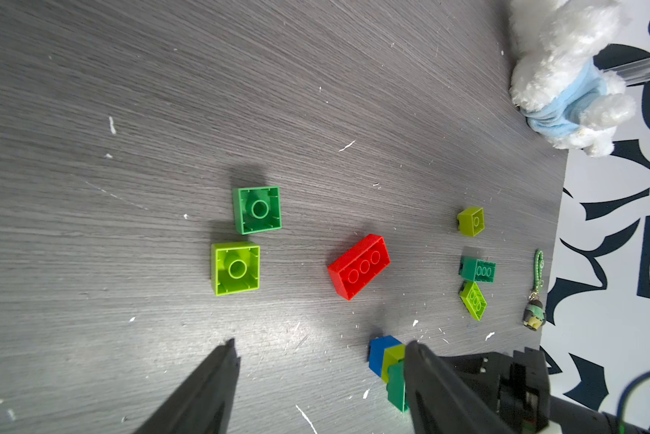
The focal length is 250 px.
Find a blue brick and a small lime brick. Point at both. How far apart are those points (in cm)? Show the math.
Blue brick: pixel (381, 344), depth ≈ 28.5 cm
Small lime brick: pixel (471, 218), depth ≈ 35.5 cm
Difference in the image plane ≈ 19.6 cm
Depth difference = 35.5 - 28.5 = 7.0 cm
Total distance = √(difference in the image plane² + depth difference²) = √(19.6² + 7.0²) = 20.8 cm
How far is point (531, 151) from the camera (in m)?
0.499
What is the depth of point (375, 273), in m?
0.258
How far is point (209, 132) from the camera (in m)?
0.187
